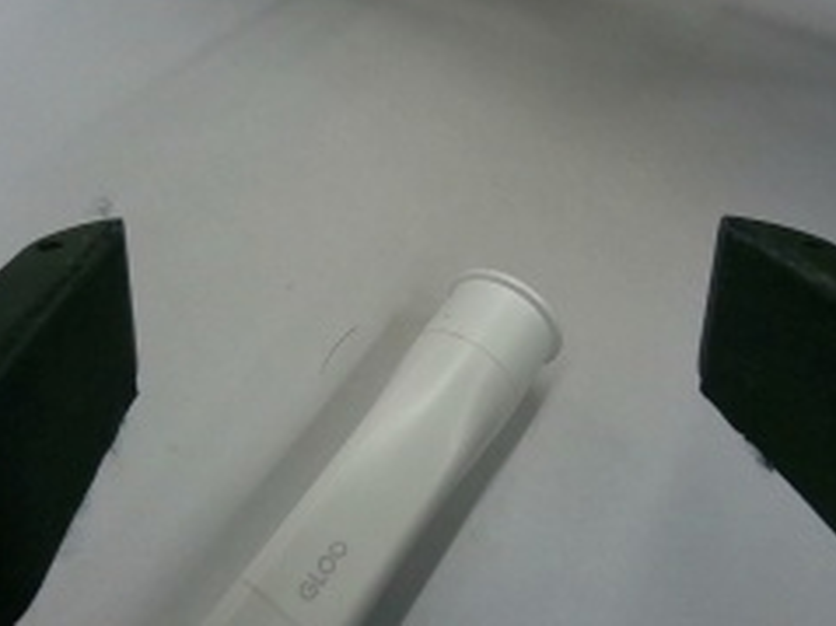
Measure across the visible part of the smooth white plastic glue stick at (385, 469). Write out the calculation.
Physical size ≈ 1.9 cm
Endpoints: (347, 441), (435, 505)
Apparent size = √((435 − 347)² + (505 − 441)²) = 109 px
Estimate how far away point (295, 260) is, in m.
0.183
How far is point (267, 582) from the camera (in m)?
0.118
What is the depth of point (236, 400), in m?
0.158
